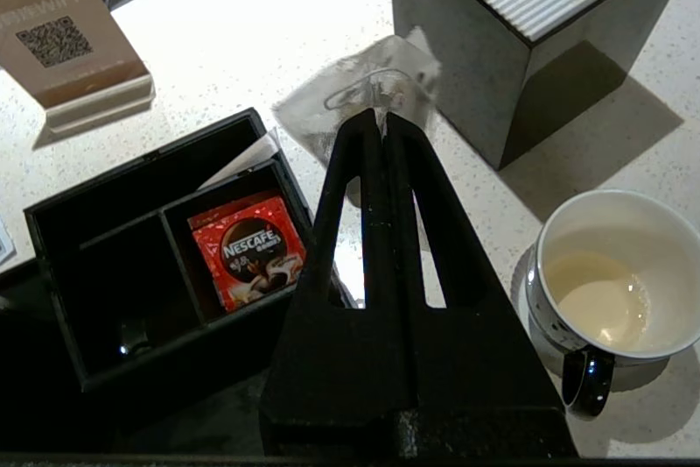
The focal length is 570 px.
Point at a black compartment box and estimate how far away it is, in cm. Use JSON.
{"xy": [180, 357], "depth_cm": 34.7}
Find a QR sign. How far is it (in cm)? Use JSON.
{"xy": [56, 43], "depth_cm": 45.3}
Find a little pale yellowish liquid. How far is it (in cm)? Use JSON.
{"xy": [597, 293], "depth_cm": 37.1}
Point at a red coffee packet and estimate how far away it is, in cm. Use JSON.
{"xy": [250, 244], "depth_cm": 38.0}
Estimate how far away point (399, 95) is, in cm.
14.0
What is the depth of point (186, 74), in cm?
51.5
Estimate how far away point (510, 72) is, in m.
0.33
